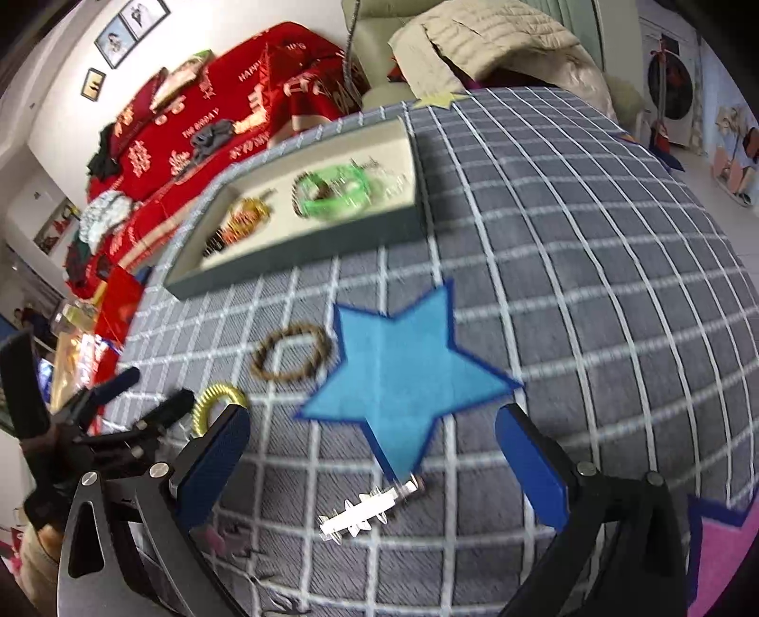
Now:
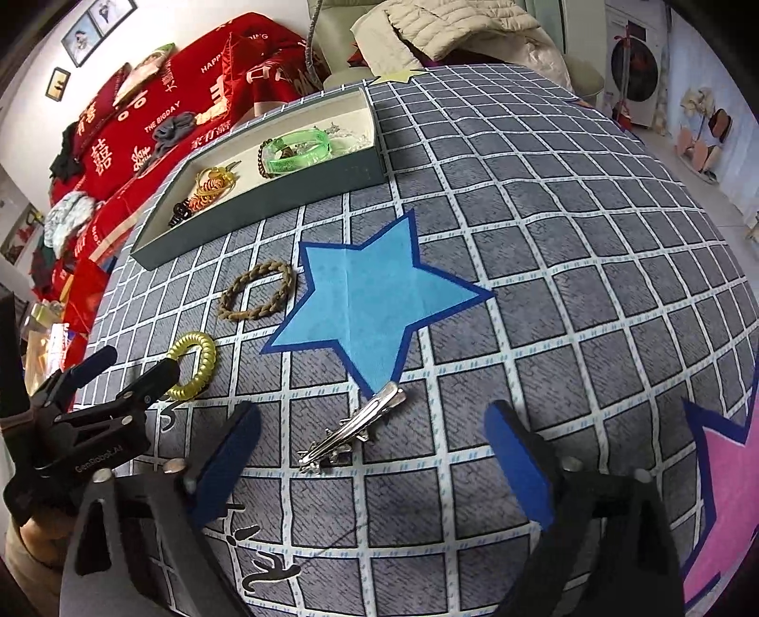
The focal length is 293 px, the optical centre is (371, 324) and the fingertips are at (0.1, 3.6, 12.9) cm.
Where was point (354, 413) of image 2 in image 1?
[375, 491]
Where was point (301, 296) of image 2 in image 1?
[334, 366]
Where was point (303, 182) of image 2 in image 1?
[339, 235]
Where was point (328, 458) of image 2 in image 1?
[349, 531]
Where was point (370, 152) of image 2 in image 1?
[409, 209]
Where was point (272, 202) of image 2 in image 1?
[306, 251]
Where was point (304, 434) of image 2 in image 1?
[328, 503]
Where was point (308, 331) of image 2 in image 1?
[338, 403]
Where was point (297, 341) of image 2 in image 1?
[326, 413]
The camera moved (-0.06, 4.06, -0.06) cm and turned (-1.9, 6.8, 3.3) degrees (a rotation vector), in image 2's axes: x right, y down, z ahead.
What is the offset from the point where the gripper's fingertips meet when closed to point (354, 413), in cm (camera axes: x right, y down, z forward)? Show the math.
Match in image 1: (375, 491)
Lens distortion: too large to triangulate
Depth ≈ 13.5 cm
Right of the camera = (x − centre x) × depth / focal length = (354 − 371) × 13.5 / 293 = -0.8 cm
Down from the camera = (y − centre y) × depth / focal length = (413 − 324) × 13.5 / 293 = 4.1 cm
From the fingertips = (right, down, depth) − fingertips = (-0.8, 4.1, 13.5) − (0.1, 3.6, 12.9) = (-0.9, 0.5, 0.6) cm
Is that point where the fingertips would close? yes
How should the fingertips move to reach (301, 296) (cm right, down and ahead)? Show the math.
Match in image 1: (334, 366)
Lens distortion: small
With the camera's turn undone = (334, 366) rotated by (1.9, -6.8, -3.3) degrees = (300, 360)
Parallax in y = 360 − 296 = 64 px
Pixels from centre = 360 − 324 = 36 px
Depth = (focal length × move down − pixels from centre × move ahead) / parallax = (293 × 4.06 − 36 × (-0.06)) / 64 = (1189.58 − (-2.16)) / 64 = 1191.74 / 64 = 18.6 cm
Right of the camera = (x − centre x) × depth / focal length = (301 − 371) × 18.6 / 293 = -4.4 cm
Down from the camera = (y − centre y) × depth / focal length = (296 − 324) × 18.6 / 293 = -1.8 cm
From the fingertips = (right, down, depth) − fingertips = (-4.4, -1.8, 18.6) − (0.1, 3.6, 12.9) = (-4.5, -5.4, 5.7) cm
Is that point where the fingertips would close? no
